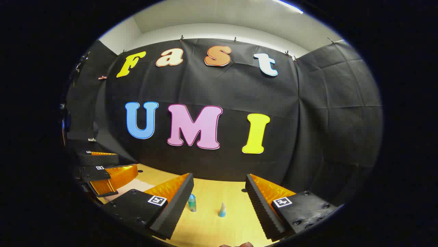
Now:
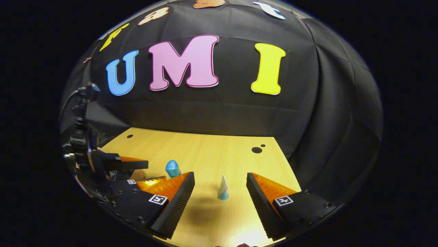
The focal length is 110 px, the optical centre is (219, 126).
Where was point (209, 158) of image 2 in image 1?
[210, 196]
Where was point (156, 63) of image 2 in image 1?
[174, 123]
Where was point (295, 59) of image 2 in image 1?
[278, 120]
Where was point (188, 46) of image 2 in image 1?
[200, 115]
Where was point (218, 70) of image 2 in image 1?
[220, 137]
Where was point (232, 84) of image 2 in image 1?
[229, 147]
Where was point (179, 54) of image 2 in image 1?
[193, 120]
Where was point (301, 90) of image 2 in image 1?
[281, 146]
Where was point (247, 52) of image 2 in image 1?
[241, 121]
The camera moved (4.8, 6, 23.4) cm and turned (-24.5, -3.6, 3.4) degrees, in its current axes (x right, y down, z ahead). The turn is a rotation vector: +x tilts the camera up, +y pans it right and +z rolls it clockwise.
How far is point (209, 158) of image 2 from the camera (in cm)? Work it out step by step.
Same point in image 1: (210, 196)
Lens distortion: too large to triangulate
Estimated depth ≈ 45.7 cm
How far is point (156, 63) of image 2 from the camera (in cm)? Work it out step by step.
Same point in image 1: (174, 123)
Lens distortion: too large to triangulate
Estimated depth ≈ 39.2 cm
